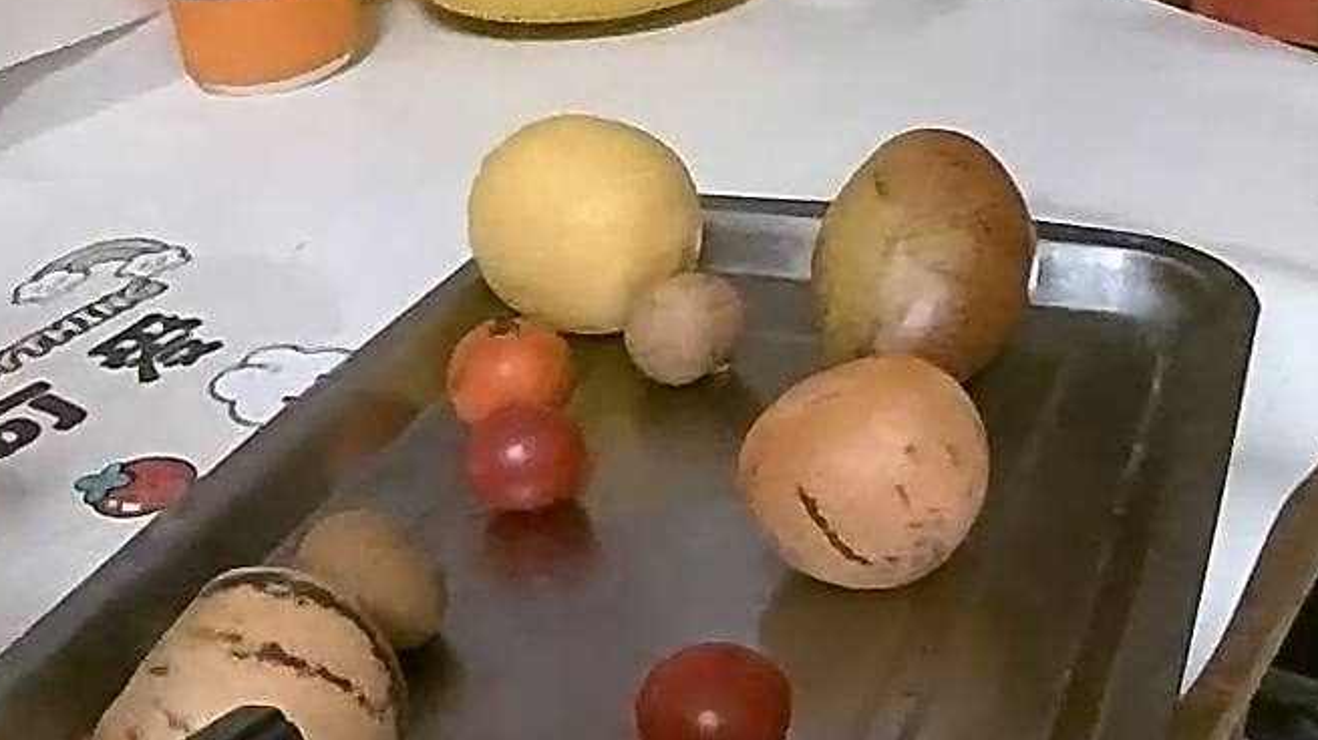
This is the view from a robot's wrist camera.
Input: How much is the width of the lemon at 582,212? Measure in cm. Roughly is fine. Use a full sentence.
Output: The width across the lemon at 582,212 works out to 6 centimeters.
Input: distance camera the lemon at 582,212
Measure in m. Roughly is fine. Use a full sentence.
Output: The distance between the lens and the lemon at 582,212 is 0.36 meters.
